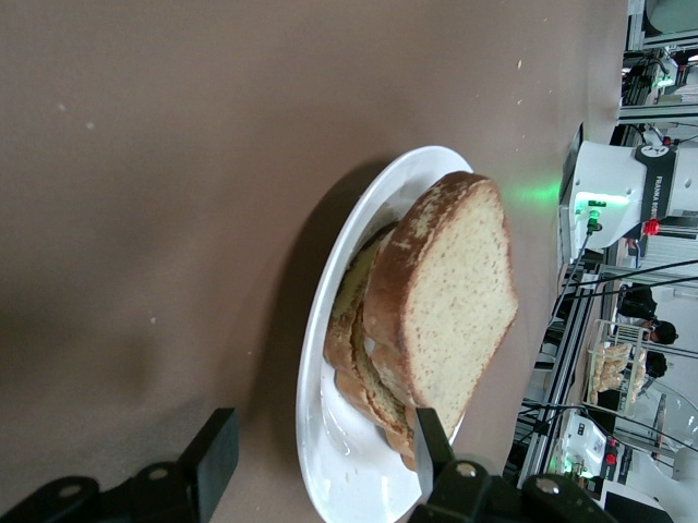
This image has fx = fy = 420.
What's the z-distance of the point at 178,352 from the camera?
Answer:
The camera is 15.3 cm from the point at 178,352.
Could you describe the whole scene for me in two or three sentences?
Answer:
Slices of bread sit on a white plate on a brown tabletop, with the black fingers of a gripper reaching in from the edge of the photo. The picture appears turned on its side, and in the background there are white robot arms with green lights, metal frames and cables.
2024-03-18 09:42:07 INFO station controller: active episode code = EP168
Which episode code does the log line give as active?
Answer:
The active episode code is EP168.
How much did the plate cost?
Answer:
Can't tell from the photo.
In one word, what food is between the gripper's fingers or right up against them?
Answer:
Bread
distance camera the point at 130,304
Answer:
Its depth is about 13.7 cm.
